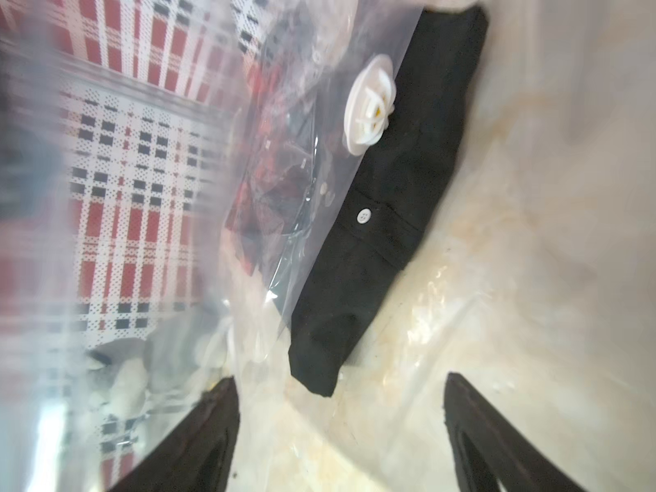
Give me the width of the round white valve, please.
Maybe 28 mm.
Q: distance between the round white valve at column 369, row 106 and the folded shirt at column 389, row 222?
Somewhere around 68 mm.
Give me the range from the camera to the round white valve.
The camera is 163 mm from the round white valve.
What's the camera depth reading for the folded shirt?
Roughly 183 mm.
